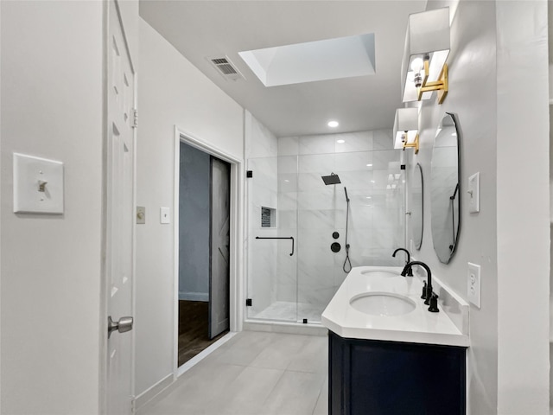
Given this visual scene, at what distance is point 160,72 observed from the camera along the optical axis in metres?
2.52

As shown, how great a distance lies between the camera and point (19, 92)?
0.53m

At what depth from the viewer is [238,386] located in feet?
8.43

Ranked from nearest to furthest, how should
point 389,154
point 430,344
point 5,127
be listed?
point 5,127
point 430,344
point 389,154

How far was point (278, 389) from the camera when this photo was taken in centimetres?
252

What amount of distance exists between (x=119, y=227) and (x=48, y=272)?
24.1 inches

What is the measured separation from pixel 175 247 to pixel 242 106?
2.02 metres

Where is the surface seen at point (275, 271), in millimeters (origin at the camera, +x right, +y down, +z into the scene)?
(-16, 798, 4379)

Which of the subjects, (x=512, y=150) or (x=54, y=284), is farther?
(x=512, y=150)

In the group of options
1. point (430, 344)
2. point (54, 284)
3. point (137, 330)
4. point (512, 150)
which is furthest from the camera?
point (137, 330)

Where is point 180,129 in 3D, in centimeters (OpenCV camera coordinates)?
(-77, -62, 277)

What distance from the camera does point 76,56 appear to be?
0.69 metres

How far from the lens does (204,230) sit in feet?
18.0

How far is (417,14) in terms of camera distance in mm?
1428

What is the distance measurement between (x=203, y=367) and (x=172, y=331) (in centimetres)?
50

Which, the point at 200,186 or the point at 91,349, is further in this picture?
the point at 200,186

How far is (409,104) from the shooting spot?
312cm

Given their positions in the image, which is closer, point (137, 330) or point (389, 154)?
point (137, 330)

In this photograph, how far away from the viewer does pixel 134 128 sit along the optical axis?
156cm

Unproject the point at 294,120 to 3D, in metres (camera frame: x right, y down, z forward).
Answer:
(0.23, -1.14, 4.56)

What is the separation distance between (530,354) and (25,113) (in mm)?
1189

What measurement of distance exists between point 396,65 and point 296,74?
0.91 meters

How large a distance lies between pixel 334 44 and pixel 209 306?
2902mm
